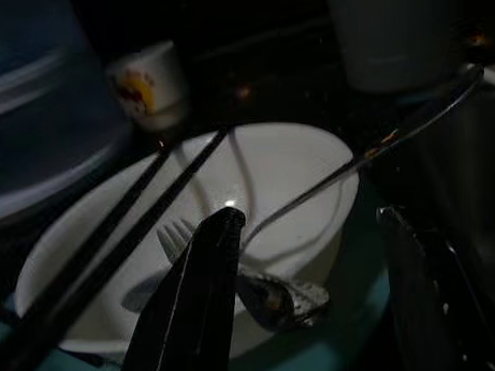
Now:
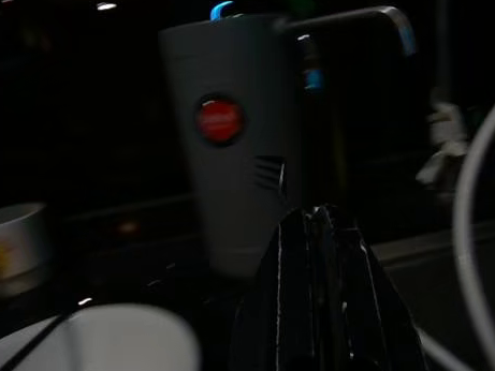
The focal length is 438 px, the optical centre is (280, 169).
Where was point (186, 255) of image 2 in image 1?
[319, 81]
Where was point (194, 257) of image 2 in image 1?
[329, 81]
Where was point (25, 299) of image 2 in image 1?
[173, 129]
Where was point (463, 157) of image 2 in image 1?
out of view
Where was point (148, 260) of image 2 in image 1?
[281, 88]
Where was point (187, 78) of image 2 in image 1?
out of view
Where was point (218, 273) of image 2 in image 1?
[358, 90]
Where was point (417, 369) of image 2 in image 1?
on the gripper
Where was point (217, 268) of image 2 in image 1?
[356, 83]
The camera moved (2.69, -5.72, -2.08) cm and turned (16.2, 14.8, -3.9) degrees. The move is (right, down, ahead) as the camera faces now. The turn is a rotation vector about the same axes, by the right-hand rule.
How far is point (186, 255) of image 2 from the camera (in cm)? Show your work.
Same point in image 1: (319, 81)
Lens distortion: small
Corrected for the turn = (319, 81) rotated by (-16.2, -14.8, 3.9) degrees = (206, 205)
Shift in y = 205 - 255 = -50 px
Pixels from centre = 205 - 169 = 36 px
Depth = (focal length * move down - pixels from centre * move ahead) / shift = (438 * (-5.72) - 36 * (-2.08)) / (-50) = (-2505.36 - (-74.88)) / (-50) = -2430.48 / (-50) = 48.6 cm
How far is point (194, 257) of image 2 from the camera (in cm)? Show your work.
Same point in image 1: (329, 81)
Lens distortion: small
Corrected for the turn = (329, 81) rotated by (-16.2, -14.8, 3.9) degrees = (216, 206)
Shift in y = 206 - 257 = -51 px
Pixels from centre = 206 - 169 = 37 px
Depth = (focal length * move down - pixels from centre * move ahead) / shift = (438 * (-5.72) - 37 * (-2.08)) / (-51) = (-2505.36 - (-76.96)) / (-51) = -2428.4 / (-51) = 47.6 cm
